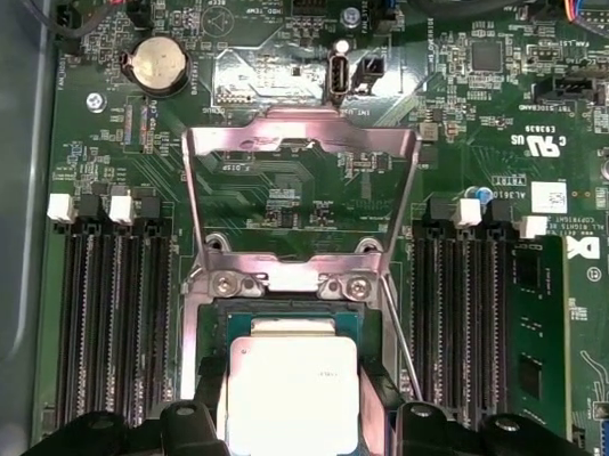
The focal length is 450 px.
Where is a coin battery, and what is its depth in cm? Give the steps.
Pixel: (159, 62)
Edges: (136, 44), (180, 88)
Size in the image = √((180 - 136)² + (88 - 44)²) = 62 px
True size ≈ 2.3 cm
Distance from the camera = focal length × true size / size in the image = 450 × 2.3 / 62 = 16.7 cm
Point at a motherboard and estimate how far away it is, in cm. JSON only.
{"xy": [110, 125], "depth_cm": 16.8}
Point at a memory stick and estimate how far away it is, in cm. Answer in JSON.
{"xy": [536, 342], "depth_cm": 14.1}
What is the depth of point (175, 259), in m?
0.16
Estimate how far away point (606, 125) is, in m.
0.17
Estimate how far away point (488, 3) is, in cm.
16.3
